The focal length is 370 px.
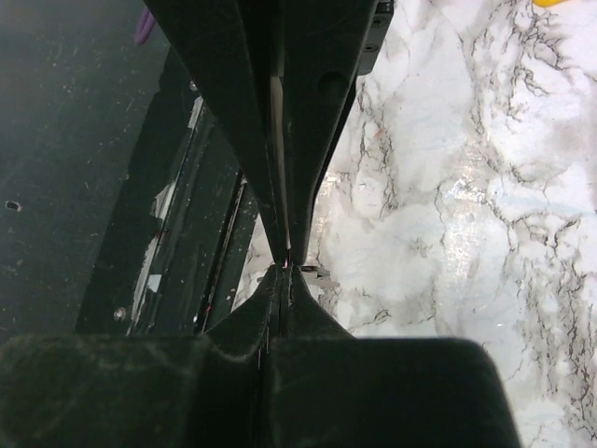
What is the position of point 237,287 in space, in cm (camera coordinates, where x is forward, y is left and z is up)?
(31.8, 5.5, -5.3)

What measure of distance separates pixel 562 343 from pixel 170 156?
36.5cm

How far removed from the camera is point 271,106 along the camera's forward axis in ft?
0.351

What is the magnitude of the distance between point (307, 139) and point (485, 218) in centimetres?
22.5

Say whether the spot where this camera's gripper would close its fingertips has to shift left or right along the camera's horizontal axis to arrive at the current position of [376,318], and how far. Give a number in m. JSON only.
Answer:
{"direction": "right", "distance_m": 0.064}

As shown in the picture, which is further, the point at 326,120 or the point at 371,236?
the point at 371,236

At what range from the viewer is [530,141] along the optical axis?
28.7cm

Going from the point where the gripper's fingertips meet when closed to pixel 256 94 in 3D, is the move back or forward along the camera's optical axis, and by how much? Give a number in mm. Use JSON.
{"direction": "back", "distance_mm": 52}

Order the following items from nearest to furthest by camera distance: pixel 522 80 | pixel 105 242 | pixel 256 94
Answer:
pixel 256 94, pixel 522 80, pixel 105 242

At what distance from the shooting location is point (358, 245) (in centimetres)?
30.0

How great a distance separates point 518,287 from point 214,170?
0.905 ft

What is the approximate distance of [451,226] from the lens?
28.6 centimetres

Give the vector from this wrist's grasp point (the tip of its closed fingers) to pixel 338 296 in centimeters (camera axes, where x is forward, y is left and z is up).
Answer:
(14.5, -3.6, -3.7)

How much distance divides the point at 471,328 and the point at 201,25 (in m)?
0.263

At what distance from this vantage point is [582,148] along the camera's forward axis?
277 mm

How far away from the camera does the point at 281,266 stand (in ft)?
0.473

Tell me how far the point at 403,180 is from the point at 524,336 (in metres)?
0.145

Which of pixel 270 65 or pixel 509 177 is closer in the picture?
pixel 270 65

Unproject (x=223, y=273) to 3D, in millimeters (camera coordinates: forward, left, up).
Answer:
(328, 69, -43)

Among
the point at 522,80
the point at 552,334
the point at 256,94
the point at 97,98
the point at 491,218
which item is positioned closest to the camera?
the point at 256,94

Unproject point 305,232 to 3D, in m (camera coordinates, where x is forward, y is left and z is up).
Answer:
(0.137, -0.002, -0.003)

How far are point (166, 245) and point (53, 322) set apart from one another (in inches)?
5.32

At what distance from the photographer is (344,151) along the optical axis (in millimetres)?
324

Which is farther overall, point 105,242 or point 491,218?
point 105,242

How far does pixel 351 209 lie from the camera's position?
1.015 ft

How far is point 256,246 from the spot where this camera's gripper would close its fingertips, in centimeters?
17.6

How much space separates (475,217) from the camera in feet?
0.929
